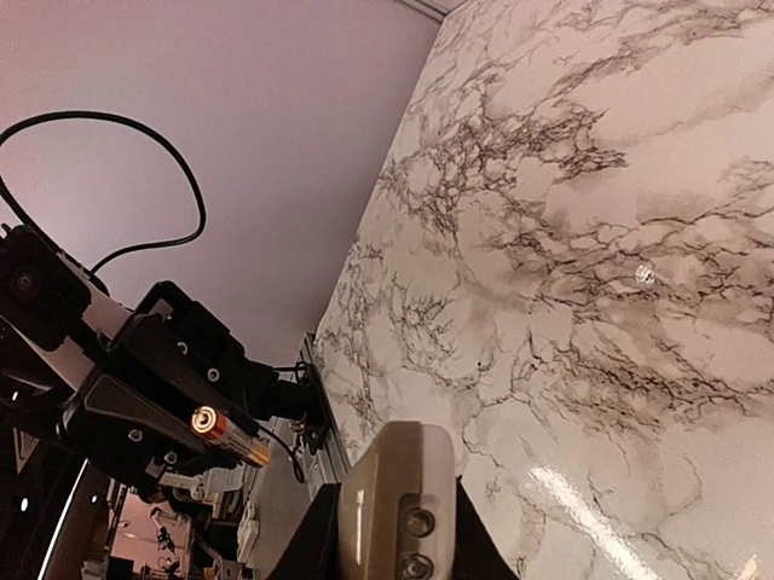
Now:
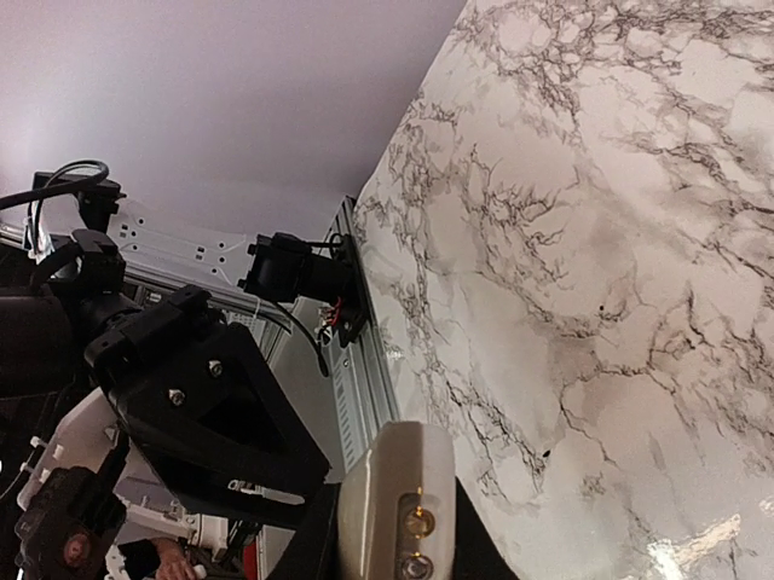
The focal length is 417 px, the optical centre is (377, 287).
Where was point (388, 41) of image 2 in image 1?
[328, 196]
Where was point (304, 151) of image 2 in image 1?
[267, 296]
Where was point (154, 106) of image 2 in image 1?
[138, 259]
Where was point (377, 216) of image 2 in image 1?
[332, 344]
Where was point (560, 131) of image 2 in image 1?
[447, 248]
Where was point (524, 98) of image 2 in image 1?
[425, 229]
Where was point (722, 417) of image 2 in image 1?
[562, 406]
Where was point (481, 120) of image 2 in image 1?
[399, 252]
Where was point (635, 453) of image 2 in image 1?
[514, 454]
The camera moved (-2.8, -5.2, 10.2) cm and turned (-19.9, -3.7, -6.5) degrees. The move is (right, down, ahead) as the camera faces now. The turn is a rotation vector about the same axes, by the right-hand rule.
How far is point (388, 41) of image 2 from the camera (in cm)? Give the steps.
In image 1: (328, 196)
Lens distortion: too large to triangulate
Depth by eye ≈ 57.1 cm
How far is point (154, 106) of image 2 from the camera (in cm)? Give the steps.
In image 1: (138, 259)
Lens distortion: too large to triangulate
Depth by eye ≈ 57.4 cm
